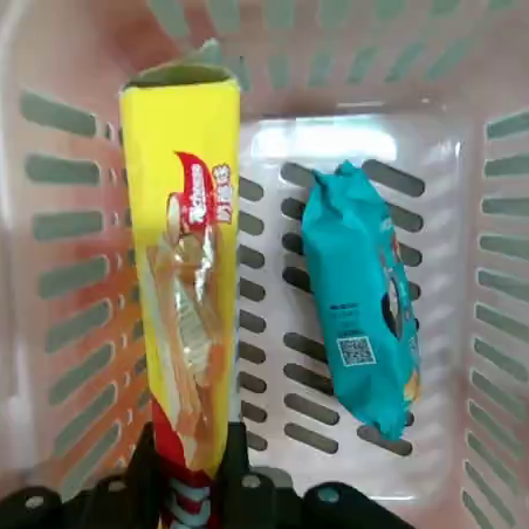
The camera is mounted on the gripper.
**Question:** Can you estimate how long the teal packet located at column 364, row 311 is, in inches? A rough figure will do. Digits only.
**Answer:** 5

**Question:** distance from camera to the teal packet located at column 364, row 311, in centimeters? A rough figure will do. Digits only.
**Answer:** 20

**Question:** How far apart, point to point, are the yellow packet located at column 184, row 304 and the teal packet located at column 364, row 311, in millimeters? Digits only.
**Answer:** 104

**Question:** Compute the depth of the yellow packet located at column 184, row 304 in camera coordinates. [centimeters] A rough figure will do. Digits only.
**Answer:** 12

